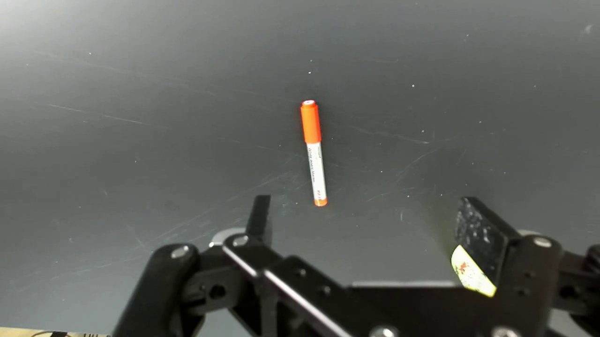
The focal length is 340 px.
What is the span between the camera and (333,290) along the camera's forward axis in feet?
0.280

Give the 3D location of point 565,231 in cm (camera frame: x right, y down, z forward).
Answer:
(38.5, 9.1, 50.5)

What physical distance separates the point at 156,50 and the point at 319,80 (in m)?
0.182

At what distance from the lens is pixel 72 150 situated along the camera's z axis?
42.7 centimetres

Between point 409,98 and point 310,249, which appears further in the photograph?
point 310,249

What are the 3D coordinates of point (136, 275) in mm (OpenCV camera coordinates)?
(-252, 161, 522)

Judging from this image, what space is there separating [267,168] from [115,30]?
0.743 feet

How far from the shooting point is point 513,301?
0.265 feet

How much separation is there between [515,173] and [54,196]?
613 mm

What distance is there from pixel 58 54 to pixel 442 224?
0.524 m

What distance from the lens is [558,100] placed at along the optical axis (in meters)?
0.413

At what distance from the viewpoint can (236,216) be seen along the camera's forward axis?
0.477 m

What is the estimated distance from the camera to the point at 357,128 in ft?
1.384

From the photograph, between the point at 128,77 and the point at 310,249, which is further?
the point at 310,249

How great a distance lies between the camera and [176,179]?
44.8 centimetres

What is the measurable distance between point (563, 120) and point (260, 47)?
377 mm

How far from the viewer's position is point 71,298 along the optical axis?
541 mm

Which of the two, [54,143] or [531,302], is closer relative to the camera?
[531,302]

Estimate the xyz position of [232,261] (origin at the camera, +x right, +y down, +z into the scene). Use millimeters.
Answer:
(-22, 29, 107)

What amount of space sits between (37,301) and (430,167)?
628 millimetres

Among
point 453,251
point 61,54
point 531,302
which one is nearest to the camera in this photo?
point 531,302

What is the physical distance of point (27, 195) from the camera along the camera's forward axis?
45.5 centimetres

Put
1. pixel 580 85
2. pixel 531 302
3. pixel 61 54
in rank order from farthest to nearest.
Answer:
pixel 580 85, pixel 61 54, pixel 531 302
